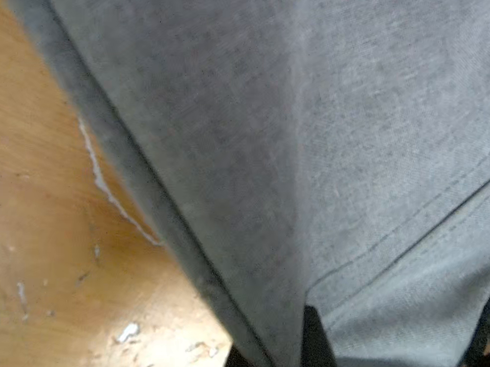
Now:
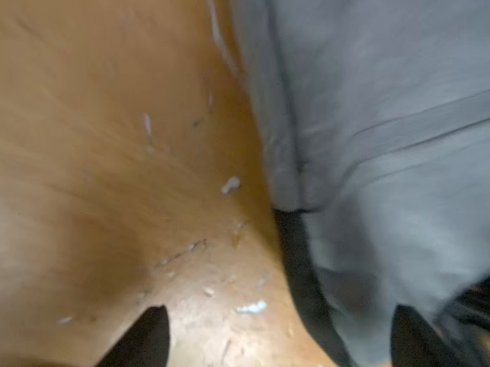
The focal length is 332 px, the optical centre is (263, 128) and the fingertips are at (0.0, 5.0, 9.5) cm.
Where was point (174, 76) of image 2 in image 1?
[52, 235]
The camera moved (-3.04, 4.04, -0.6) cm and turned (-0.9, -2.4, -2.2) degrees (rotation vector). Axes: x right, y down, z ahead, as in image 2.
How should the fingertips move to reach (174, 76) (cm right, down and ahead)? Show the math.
Same point in image 1: (52, 235)
Lens distortion: small
With the camera's turn undone = (52, 235) rotated by (0.9, 2.4, 2.2) degrees = (68, 219)
Parallax in y = 219 - 76 = 143 px
Pixels from centre = 219 - 128 = 91 px
Depth = (focal length * move down - pixels from centre * move ahead) / parallax = (332 * 4.04 - 91 * (-0.6)) / 143 = (1341.28 - (-54.6)) / 143 = 1395.88 / 143 = 9.8 cm
Right of the camera = (x - centre x) * depth / focal length = (174 - 263) * 9.8 / 332 = -2.6 cm
Down from the camera = (y - centre y) * depth / focal length = (76 - 128) * 9.8 / 332 = -1.5 cm
Offset = (right, down, depth) - fingertips = (-2.6, -1.5, 9.8) - (0.0, 5.0, 9.5) = (-2.6, -6.5, 0.3) cm
Between the fingers? no
